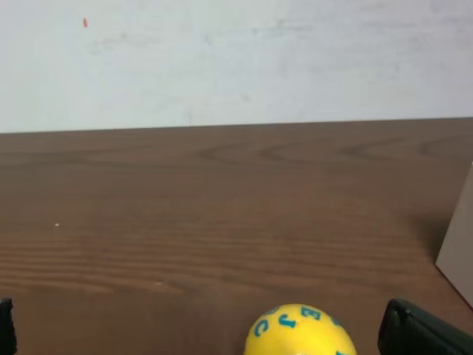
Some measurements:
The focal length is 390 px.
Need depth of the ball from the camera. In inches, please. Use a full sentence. From the viewpoint of this photo, the ball is 7.9 inches away.
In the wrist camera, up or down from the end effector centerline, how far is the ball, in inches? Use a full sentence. Seen from the wrist camera, the ball sits off the gripper axis vertically, at 3.8 inches down.
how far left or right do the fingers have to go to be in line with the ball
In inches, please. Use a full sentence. The side offset from the fingertips to the ball works out to 2.3 inches right.
